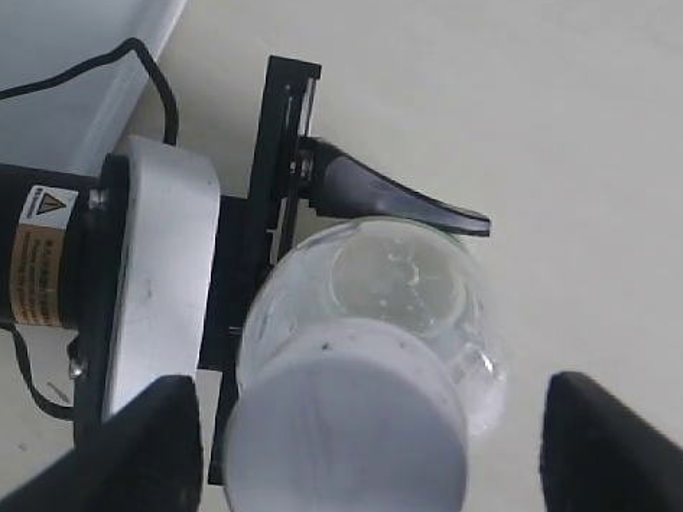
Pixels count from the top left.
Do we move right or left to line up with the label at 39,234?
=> left
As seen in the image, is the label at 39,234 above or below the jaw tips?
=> above
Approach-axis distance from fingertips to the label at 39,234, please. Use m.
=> 0.121 meters
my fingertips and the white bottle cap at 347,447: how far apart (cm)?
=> 1.2 centimeters
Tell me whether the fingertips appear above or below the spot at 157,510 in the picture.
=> above
